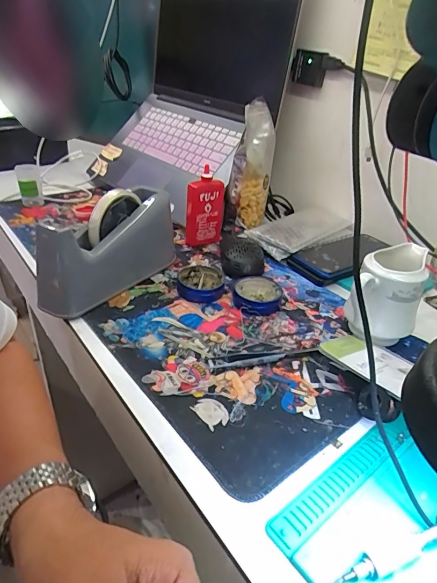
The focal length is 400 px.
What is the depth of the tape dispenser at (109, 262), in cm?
49.8
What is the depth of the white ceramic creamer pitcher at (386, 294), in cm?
44.7
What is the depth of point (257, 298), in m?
0.497
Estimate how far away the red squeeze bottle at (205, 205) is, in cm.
61.9
